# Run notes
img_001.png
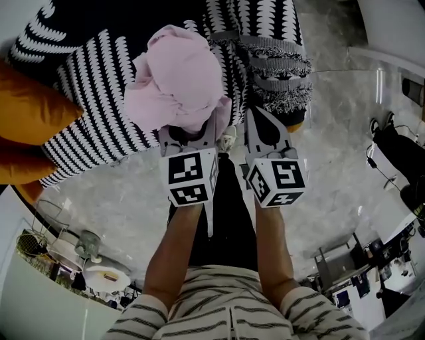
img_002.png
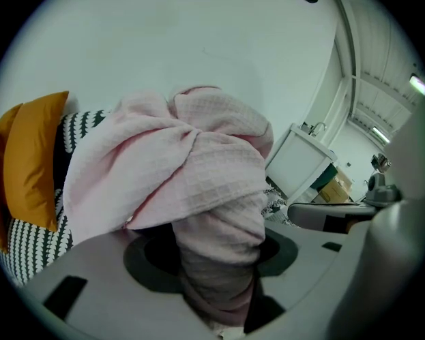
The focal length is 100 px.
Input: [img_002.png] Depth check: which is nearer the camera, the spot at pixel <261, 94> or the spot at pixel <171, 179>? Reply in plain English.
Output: Comparing the spot at pixel <261, 94> with the spot at pixel <171, 179>, the nearer to the camera is the spot at pixel <171, 179>.
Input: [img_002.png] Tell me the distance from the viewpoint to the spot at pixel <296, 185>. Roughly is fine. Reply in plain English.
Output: The distance from the camera to the spot at pixel <296, 185> is 85 cm.
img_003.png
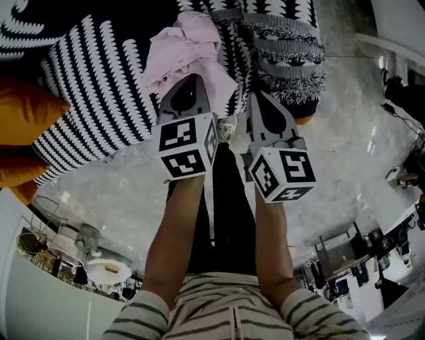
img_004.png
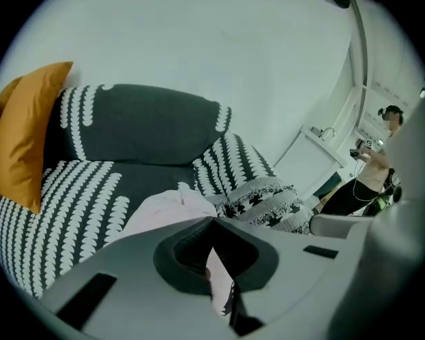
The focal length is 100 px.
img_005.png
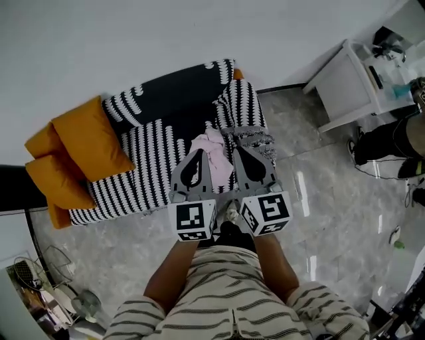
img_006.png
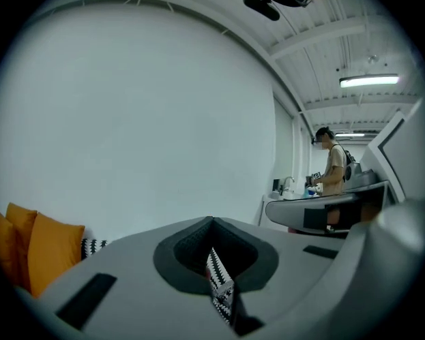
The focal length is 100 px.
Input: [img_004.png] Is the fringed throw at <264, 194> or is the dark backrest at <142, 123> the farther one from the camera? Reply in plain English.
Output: Ranking the fringed throw at <264, 194> and the dark backrest at <142, 123> by depth, the farther comes out as the dark backrest.
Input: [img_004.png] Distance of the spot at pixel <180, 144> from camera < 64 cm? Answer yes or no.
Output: yes
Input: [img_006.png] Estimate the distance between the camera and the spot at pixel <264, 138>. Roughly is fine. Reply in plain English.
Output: The camera is separated from the spot at pixel <264, 138> by 99 cm.
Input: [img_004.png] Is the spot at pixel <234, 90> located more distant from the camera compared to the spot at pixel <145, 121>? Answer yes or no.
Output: yes
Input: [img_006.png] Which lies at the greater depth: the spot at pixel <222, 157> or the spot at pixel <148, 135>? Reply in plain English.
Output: Between the spot at pixel <222, 157> and the spot at pixel <148, 135>, the one lying at greater depth is the spot at pixel <222, 157>.
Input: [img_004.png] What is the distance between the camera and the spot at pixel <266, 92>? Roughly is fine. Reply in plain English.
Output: From where the picture was taken, the spot at pixel <266, 92> is about 43 cm away.
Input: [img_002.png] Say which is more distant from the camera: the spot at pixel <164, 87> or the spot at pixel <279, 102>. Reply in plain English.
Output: Of the spot at pixel <164, 87> and the spot at pixel <279, 102>, the one sitting further away is the spot at pixel <279, 102>.
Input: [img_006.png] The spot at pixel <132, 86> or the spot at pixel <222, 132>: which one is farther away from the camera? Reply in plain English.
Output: Comparing how far the spot at pixel <132, 86> and the spot at pixel <222, 132> are from the camera, the farther is the spot at pixel <222, 132>.
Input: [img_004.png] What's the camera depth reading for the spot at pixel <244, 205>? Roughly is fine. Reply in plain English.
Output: In camera coordinates, the spot at pixel <244, 205> has a depth of 28 cm.
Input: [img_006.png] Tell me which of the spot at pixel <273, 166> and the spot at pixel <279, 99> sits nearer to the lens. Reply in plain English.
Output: The spot at pixel <273, 166> and the spot at pixel <279, 99> differ in depth, and the closer of them is the spot at pixel <273, 166>.
